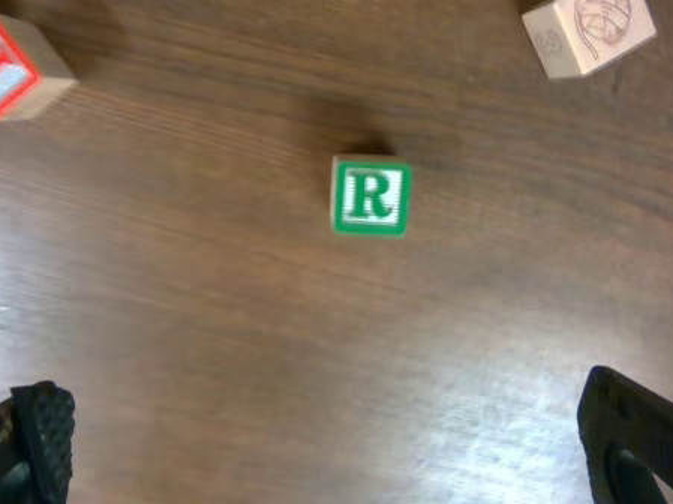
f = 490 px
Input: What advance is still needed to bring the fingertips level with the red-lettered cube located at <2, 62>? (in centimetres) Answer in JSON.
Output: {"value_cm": 12.5}
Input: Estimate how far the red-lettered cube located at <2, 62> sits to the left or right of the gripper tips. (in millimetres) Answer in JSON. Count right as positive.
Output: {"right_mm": -119}
